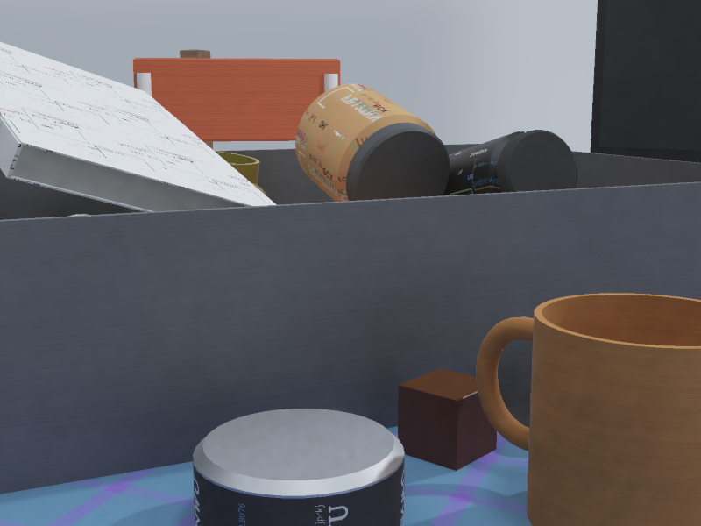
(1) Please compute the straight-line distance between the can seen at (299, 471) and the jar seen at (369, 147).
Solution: 0.347 m
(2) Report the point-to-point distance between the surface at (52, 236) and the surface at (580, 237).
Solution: 0.283 m
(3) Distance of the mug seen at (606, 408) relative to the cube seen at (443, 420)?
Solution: 0.109 m
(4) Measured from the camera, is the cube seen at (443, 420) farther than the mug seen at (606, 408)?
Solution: yep
